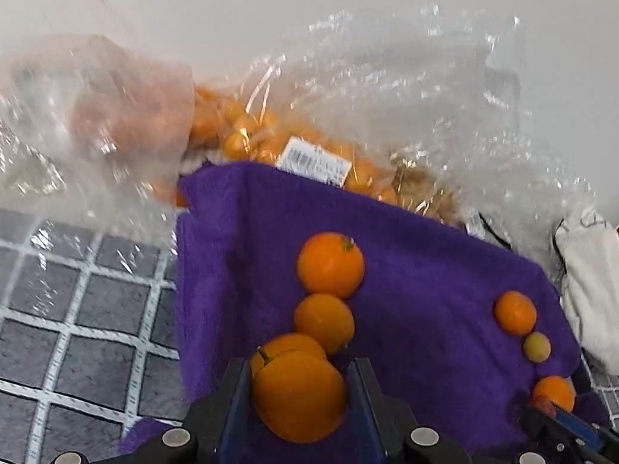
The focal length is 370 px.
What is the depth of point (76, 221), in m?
0.190
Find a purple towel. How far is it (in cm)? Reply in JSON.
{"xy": [428, 333], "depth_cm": 25.0}
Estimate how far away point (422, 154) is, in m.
0.347
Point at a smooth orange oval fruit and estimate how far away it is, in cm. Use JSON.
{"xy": [329, 266], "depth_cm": 21.4}
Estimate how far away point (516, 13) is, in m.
0.260
